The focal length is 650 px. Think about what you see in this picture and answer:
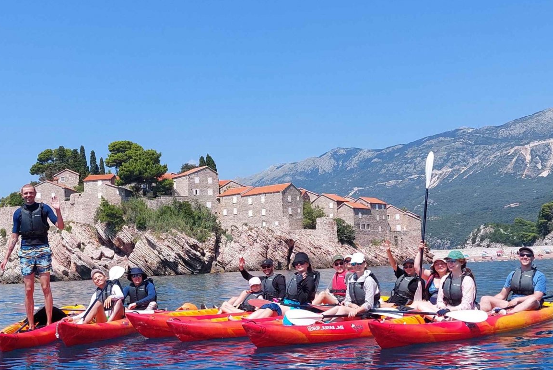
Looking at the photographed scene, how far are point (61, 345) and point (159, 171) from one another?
62.0m

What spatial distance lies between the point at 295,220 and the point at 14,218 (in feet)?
212

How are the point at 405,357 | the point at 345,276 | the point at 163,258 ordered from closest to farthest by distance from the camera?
the point at 405,357 → the point at 345,276 → the point at 163,258

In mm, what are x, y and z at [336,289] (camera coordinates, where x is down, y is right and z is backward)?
(2559, 1467, -16020)

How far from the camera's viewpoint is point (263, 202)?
2954 inches

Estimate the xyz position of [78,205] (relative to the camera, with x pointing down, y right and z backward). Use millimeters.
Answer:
(2190, -20761, -67782)

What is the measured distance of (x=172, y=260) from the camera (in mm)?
61631

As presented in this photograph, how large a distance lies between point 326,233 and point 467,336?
5984cm

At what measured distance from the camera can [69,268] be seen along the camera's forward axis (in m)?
60.2

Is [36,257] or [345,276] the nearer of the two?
[36,257]

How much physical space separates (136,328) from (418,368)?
6.92m

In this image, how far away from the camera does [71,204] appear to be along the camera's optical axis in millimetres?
69056

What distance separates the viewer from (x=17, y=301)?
30511 mm

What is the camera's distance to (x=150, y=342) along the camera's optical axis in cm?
1439

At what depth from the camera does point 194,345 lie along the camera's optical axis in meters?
13.7

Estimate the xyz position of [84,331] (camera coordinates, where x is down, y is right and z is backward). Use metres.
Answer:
(3.10, -4.07, -13.62)

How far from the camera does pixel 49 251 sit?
11.8m

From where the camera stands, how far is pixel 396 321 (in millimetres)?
12412

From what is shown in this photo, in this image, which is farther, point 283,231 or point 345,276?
point 283,231

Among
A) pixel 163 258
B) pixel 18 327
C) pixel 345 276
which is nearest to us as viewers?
pixel 18 327

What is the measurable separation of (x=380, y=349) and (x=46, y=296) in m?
6.52

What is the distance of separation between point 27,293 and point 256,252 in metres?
54.8
